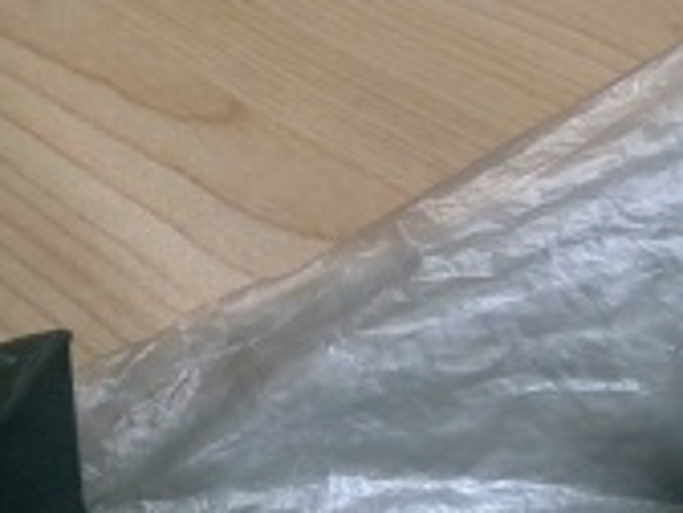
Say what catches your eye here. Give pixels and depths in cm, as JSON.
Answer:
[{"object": "bag", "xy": [595, 458], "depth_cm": 10.4}]

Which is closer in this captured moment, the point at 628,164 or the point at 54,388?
the point at 54,388

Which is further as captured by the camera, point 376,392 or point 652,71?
point 652,71

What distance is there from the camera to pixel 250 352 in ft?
0.372

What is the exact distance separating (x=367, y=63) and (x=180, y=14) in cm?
3.3

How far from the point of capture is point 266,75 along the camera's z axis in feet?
0.463

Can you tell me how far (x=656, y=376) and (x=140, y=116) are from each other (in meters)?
0.083

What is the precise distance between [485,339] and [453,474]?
2.0 centimetres

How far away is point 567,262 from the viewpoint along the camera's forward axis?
12.2 centimetres

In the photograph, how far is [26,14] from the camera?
14.8cm

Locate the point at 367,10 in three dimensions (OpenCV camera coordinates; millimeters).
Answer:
(4, -40, 150)

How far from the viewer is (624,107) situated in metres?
0.138

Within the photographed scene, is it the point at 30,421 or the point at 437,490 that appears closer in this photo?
the point at 30,421

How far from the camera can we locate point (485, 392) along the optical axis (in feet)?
0.362

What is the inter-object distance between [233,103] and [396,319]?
0.045 metres

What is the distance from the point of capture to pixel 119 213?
12.5cm

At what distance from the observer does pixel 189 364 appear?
0.368ft

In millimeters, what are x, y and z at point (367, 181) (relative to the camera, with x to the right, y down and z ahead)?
(4, -11, 129)
